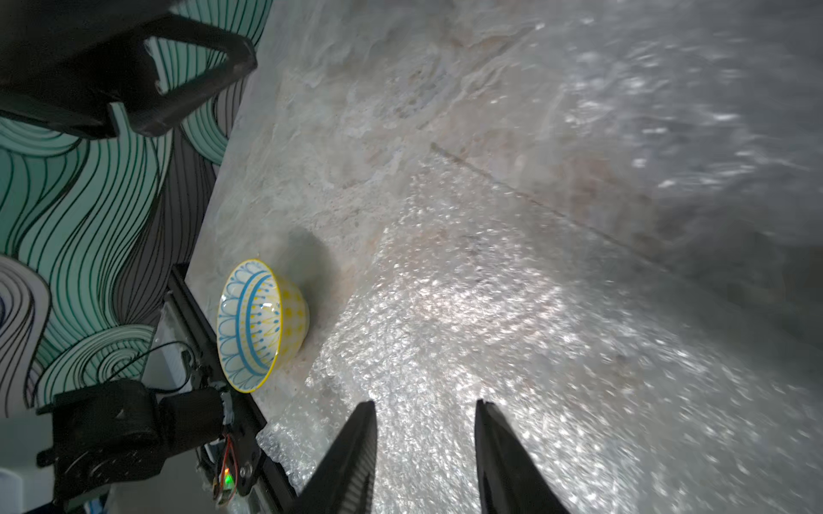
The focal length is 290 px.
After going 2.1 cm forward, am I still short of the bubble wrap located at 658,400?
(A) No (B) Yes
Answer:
B
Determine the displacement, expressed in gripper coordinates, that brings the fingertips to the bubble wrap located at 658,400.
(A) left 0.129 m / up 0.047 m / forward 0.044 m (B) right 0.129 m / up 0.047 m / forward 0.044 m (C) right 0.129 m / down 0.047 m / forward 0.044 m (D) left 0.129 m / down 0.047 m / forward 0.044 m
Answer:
C
